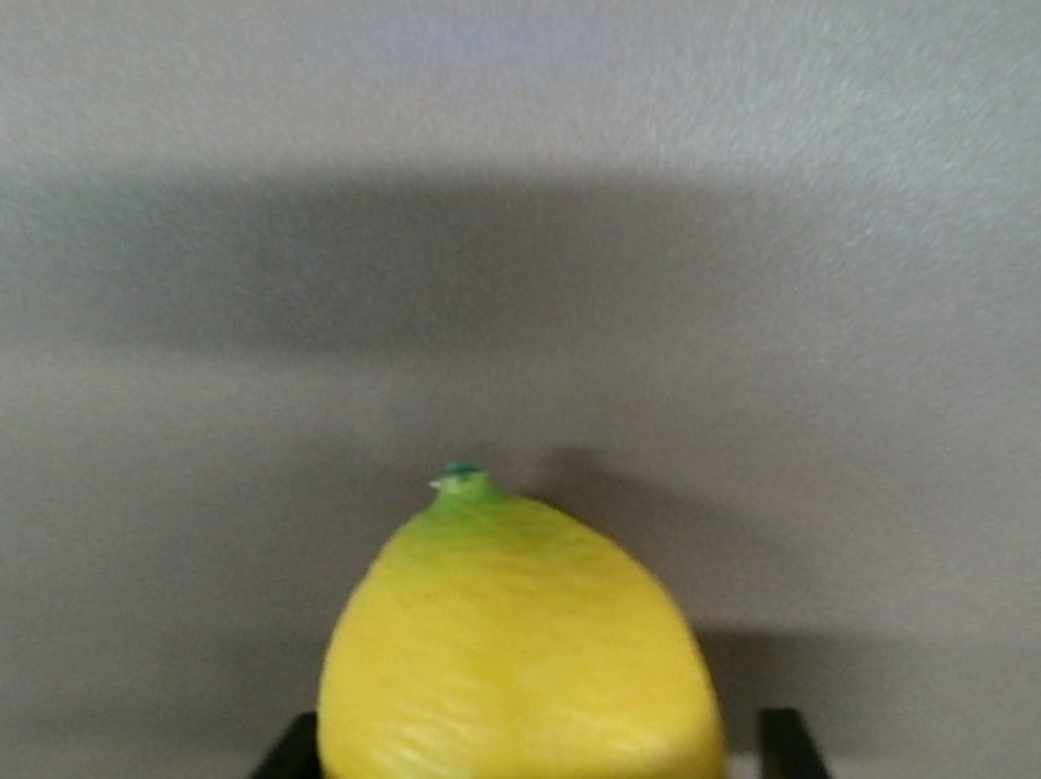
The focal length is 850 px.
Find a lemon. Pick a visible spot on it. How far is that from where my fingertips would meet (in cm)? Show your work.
Where the fingertips would meet: pixel (552, 734), depth ≈ 16.4 cm
Lemon: pixel (522, 734), depth ≈ 11.2 cm
Forward = object depth - fingertip depth = 11.2 - 16.4 = -5.2 cm
Right of the fingertips ≈ -0.1 cm
Down from the fingertips ≈ -1.9 cm
Distance = √(forward² + right² + down²) = √((-5.2)² + (-0.1)² + (-1.9)²) = 5.5 cm
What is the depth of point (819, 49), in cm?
13.6
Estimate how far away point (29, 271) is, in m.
0.150
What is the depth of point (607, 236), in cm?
14.5
